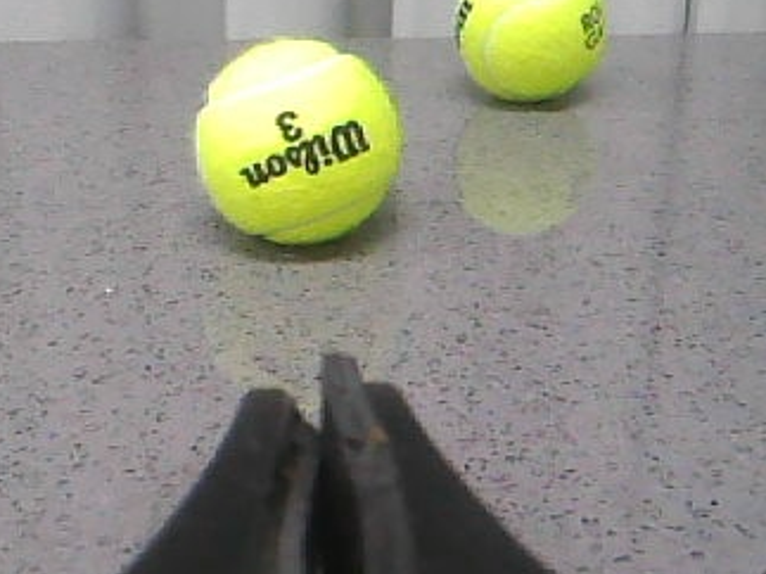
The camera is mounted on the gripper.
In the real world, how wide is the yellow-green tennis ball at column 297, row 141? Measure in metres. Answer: 0.070
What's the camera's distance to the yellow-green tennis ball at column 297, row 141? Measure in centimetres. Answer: 37.7
